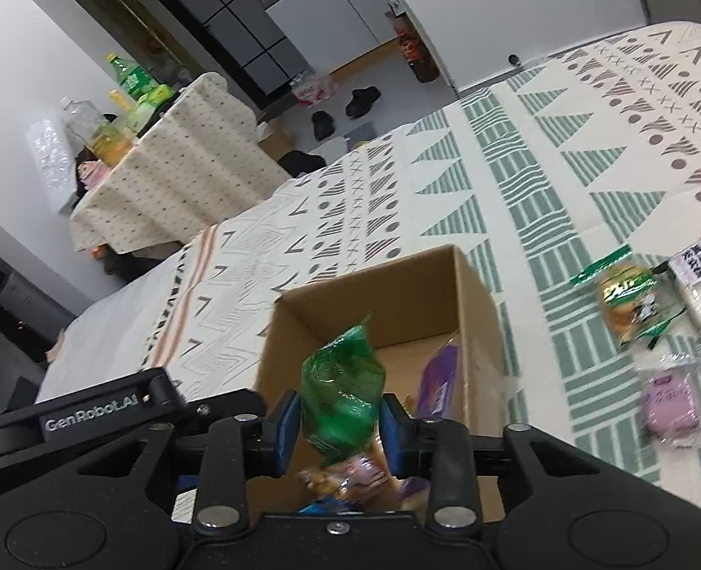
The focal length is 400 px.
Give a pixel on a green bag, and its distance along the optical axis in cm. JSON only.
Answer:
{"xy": [340, 386], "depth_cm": 13.4}

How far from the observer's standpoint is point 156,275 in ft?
2.83

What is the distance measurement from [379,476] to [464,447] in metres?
0.19

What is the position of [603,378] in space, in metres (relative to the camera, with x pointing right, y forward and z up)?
(0.172, 0.229, -0.061)

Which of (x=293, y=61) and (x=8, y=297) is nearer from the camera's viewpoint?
(x=8, y=297)

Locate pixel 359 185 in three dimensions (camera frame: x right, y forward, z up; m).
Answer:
(0.014, 0.592, 0.149)

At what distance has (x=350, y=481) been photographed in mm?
244

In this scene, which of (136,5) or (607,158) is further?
(136,5)

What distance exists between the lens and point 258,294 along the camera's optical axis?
0.56 m

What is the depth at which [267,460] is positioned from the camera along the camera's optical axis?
0.09 metres

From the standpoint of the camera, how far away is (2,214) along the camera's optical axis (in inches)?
46.04

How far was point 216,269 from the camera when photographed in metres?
0.71

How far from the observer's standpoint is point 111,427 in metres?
0.11

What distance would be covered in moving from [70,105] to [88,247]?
1.291 ft

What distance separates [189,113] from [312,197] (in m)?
0.45

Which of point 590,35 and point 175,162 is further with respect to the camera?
point 590,35

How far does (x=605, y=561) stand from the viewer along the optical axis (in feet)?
0.12

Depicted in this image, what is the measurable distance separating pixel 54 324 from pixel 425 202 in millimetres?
2196
